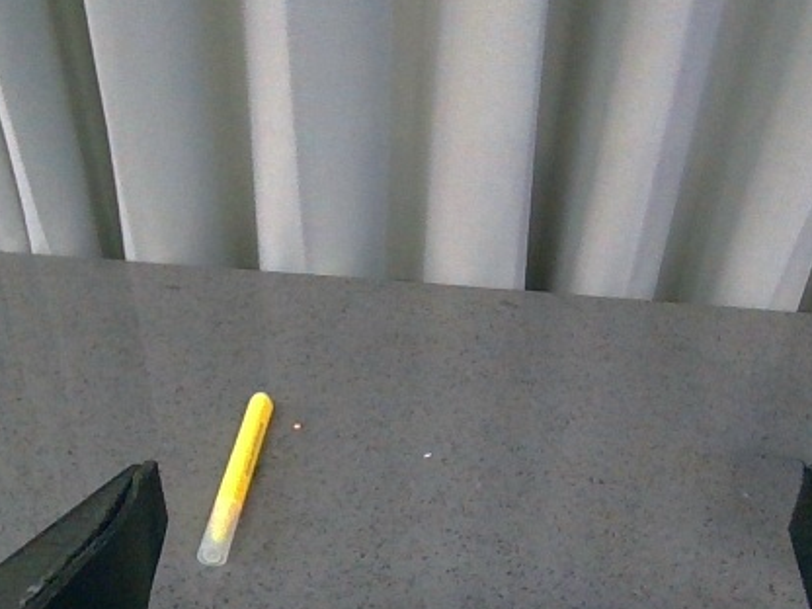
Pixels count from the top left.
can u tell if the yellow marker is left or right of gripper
Left.
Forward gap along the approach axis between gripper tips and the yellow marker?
Roughly 26.3 cm.
